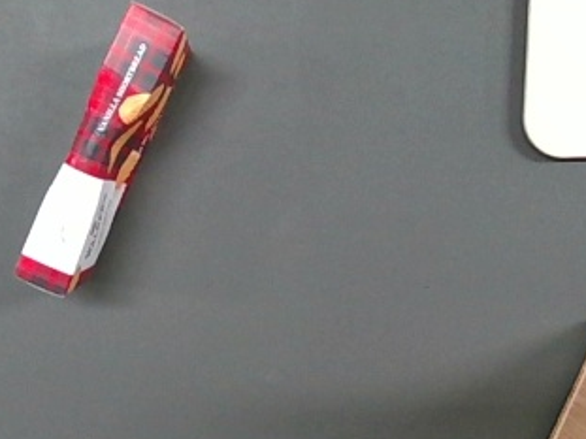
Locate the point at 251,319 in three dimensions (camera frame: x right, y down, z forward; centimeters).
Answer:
(-3.6, 8.7, 62.9)

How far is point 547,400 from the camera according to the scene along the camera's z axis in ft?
2.18

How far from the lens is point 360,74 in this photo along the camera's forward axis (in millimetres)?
630

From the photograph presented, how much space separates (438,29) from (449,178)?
0.12 metres

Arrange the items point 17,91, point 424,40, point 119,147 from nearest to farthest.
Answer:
point 119,147, point 17,91, point 424,40

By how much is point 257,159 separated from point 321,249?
0.307 ft

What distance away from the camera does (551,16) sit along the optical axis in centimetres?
64.6

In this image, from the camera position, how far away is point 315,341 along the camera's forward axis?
637mm

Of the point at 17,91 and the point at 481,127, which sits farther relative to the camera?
the point at 481,127

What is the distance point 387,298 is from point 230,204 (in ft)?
0.52

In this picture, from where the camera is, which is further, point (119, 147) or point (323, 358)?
point (323, 358)

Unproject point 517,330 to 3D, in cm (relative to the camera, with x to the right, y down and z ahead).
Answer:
(19.3, 9.8, 65.8)

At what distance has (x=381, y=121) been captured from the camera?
2.081 ft

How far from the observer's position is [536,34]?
25.38 inches

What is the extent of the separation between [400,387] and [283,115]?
0.837 feet

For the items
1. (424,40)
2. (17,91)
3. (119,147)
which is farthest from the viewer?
(424,40)

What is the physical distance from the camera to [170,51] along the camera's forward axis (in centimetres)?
51.4

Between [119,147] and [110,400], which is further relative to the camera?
[110,400]

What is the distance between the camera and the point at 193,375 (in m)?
0.62

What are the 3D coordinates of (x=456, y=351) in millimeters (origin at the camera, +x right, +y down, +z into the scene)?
(142, 116, 652)

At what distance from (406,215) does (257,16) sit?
0.673 feet

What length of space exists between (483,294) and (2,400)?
43.0 centimetres

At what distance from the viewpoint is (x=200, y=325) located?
0.62 meters
